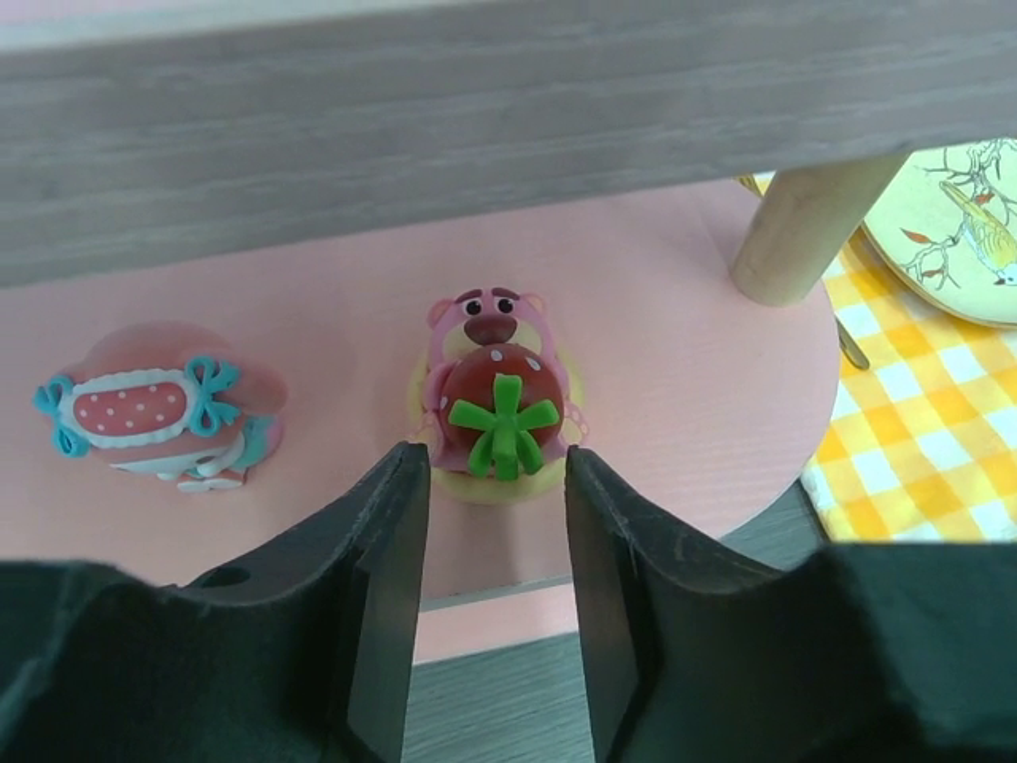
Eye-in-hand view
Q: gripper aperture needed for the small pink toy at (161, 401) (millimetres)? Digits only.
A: 39
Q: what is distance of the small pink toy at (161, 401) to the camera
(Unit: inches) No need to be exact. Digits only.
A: 6
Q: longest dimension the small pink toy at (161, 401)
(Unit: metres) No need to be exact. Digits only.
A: 0.06
